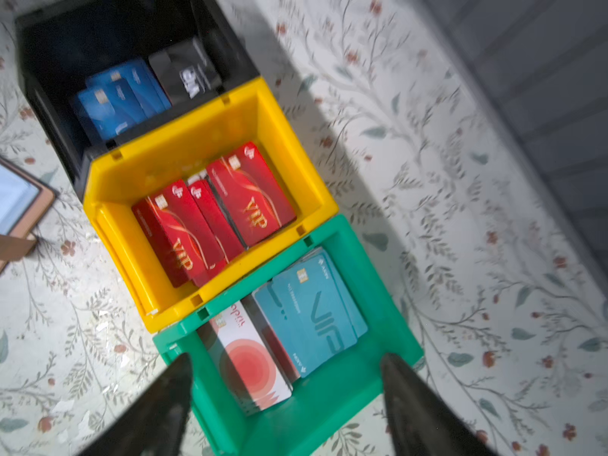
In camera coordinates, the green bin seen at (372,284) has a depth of 20 cm.
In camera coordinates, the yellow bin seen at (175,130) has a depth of 18 cm.
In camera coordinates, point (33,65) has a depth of 20 cm.
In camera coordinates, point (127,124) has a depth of 23 cm.
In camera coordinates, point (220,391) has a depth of 22 cm.
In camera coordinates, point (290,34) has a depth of 30 cm.
